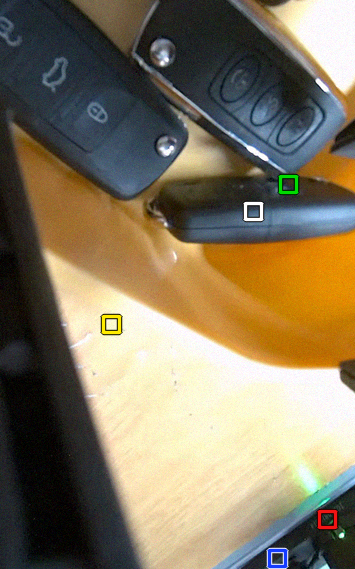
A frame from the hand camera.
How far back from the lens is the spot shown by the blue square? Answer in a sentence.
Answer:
From the viewpoint of this photo, the spot shown by the blue square is 11.8 inches away.
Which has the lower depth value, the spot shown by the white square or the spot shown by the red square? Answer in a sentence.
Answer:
Between the spot shown by the white square and the spot shown by the red square, the one more in the foreground is the spot shown by the white square.
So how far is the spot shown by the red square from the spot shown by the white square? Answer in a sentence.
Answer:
The spot shown by the white square lies at a distance from the spot shown by the red square of about 11.9 inches.
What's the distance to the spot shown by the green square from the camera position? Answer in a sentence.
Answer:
The spot shown by the green square has a depth from the camera of 4.5 inches.
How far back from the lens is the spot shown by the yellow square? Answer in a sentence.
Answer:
The image puts the spot shown by the yellow square at a depth of 5.9 inches.
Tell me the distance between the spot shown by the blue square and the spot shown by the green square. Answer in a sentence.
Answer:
From the spot shown by the blue square to the spot shown by the green square it is 13.0 inches.
